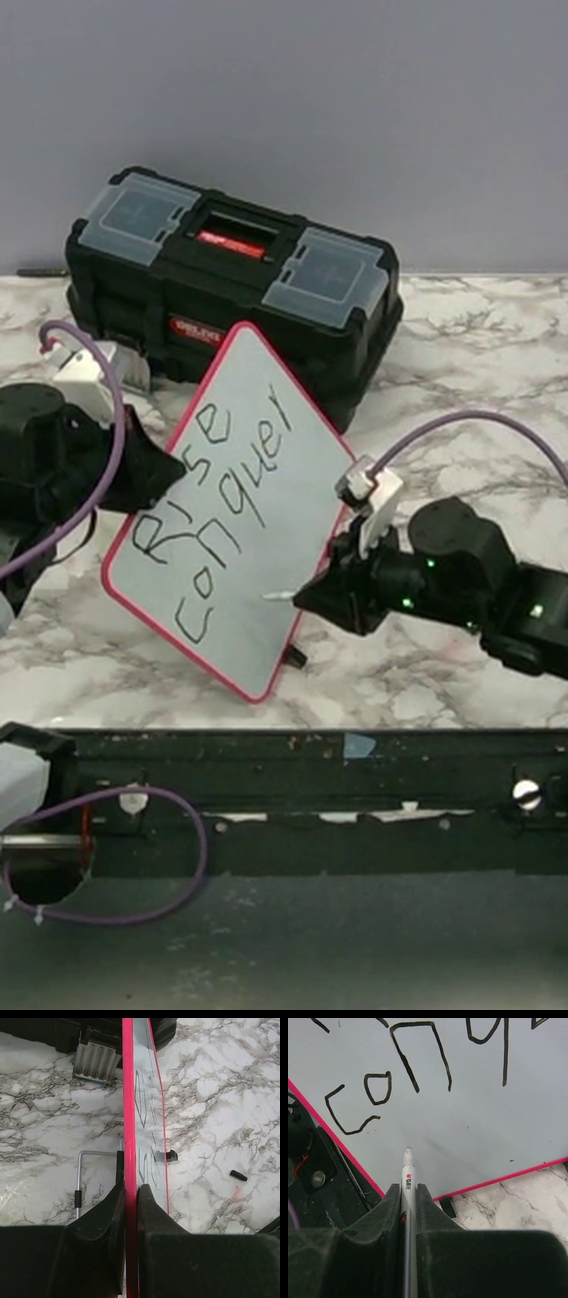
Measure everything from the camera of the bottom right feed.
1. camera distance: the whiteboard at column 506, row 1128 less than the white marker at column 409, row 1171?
No
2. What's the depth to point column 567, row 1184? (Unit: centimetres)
26.8cm
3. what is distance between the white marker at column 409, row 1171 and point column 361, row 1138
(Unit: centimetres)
9.9cm
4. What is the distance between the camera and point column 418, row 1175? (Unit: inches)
10.6in
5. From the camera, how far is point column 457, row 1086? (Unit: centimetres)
20.0cm
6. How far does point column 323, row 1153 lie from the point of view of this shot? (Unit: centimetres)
38.8cm
